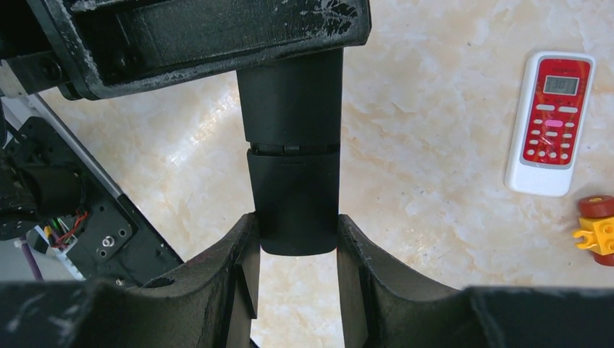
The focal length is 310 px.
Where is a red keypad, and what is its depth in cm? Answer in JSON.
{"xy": [555, 108], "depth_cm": 28.8}
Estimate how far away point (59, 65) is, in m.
0.09
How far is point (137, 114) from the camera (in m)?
0.38
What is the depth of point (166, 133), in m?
0.37
